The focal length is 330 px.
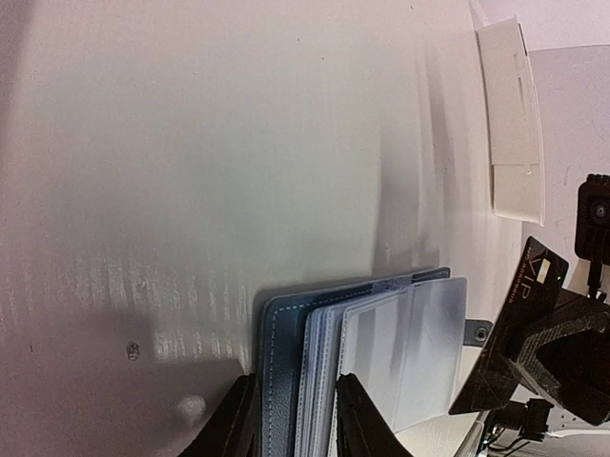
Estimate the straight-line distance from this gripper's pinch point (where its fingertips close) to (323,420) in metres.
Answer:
0.030

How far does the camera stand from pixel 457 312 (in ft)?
0.604

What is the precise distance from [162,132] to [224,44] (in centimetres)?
3.5

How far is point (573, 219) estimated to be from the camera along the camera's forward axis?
54.4cm

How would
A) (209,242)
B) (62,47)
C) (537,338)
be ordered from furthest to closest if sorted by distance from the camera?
(537,338)
(209,242)
(62,47)

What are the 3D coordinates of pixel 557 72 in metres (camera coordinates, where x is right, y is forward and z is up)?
(0.606, 0.529, 0.349)

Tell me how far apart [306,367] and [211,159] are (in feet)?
0.249

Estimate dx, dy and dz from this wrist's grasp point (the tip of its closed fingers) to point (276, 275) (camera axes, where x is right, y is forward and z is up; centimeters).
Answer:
(-0.6, 1.1, 3.6)

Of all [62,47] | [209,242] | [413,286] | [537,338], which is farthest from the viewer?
[413,286]

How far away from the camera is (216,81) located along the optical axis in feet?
0.278

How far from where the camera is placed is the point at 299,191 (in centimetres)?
11.0

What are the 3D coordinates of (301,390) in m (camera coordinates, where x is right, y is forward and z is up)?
(0.002, 0.106, -0.060)

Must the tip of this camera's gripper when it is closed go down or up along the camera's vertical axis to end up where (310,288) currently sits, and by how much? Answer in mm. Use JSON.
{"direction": "up", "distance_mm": 29}

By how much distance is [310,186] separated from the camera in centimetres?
11.3

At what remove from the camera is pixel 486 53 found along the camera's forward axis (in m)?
0.321

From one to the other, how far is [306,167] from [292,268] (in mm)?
35

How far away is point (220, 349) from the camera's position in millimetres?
89

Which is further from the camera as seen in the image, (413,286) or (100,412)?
(413,286)

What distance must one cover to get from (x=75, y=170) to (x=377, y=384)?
0.501ft

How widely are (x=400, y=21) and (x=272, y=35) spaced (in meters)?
0.115

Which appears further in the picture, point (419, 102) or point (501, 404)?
point (419, 102)

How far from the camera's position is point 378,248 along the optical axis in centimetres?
14.8

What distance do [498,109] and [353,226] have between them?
31.6cm

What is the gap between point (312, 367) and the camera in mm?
107

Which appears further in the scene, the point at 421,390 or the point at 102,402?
the point at 421,390

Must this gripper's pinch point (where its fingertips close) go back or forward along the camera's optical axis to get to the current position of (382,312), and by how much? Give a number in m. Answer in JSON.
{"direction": "forward", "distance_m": 0.046}

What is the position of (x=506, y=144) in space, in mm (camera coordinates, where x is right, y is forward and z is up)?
(242, 314, 91)
